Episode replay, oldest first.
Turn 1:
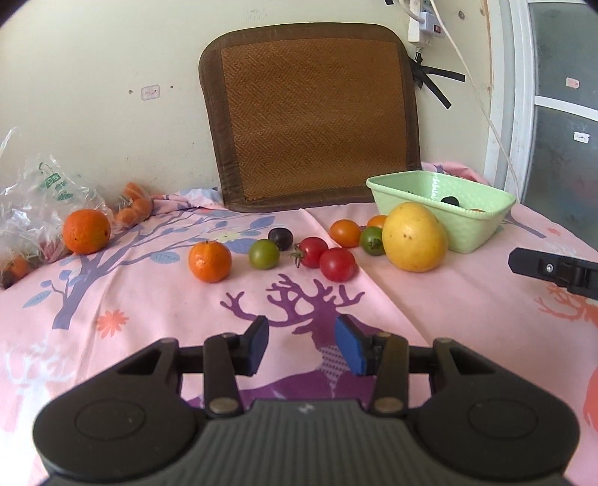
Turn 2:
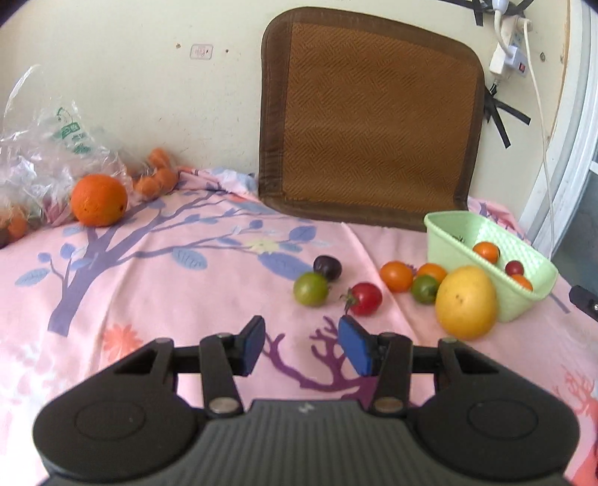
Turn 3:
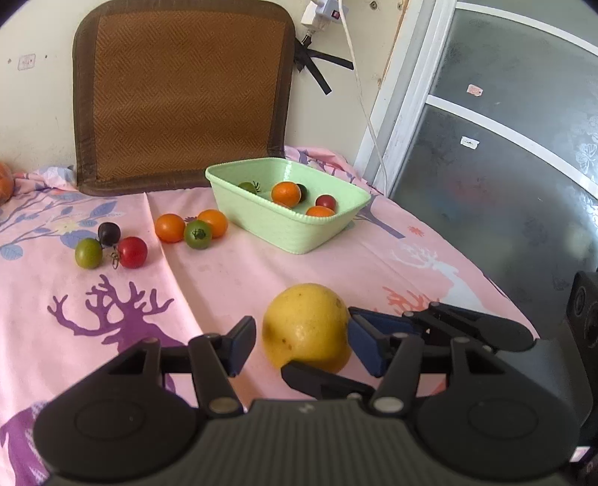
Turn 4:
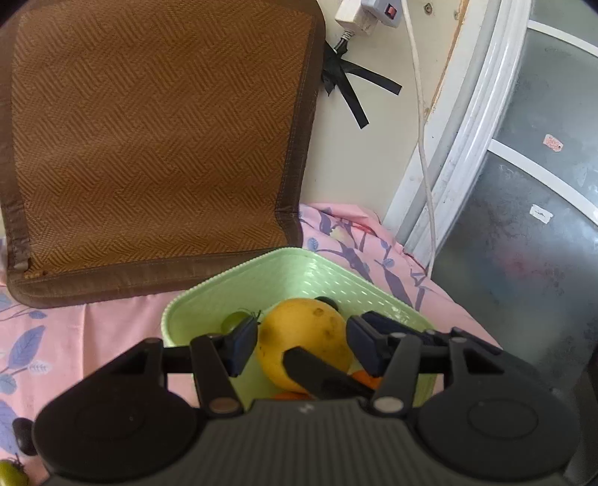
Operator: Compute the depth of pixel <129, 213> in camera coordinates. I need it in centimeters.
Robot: 25.9
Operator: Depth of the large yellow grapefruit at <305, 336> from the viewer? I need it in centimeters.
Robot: 15.1
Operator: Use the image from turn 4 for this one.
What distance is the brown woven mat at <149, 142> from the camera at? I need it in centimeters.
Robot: 22.9
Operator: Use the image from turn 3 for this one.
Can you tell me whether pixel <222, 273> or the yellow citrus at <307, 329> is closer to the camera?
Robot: yellow citrus at <307, 329>
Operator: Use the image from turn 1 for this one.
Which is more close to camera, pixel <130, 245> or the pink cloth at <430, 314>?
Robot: pink cloth at <430, 314>
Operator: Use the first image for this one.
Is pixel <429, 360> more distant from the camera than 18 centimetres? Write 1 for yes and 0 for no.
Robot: 0
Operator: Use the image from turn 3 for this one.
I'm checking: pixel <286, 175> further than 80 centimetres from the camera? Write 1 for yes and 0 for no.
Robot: 0
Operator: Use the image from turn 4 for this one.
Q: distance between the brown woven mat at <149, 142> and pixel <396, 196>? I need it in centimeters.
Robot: 45.7
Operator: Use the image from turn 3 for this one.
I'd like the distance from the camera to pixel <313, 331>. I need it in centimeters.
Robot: 14.2
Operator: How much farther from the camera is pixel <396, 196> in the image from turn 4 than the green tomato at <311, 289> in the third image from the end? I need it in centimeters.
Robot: 32.1
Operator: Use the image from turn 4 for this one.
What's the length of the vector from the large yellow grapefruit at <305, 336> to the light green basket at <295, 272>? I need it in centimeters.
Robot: 12.3
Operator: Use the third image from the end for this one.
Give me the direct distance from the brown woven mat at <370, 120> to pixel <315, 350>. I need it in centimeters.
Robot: 35.4
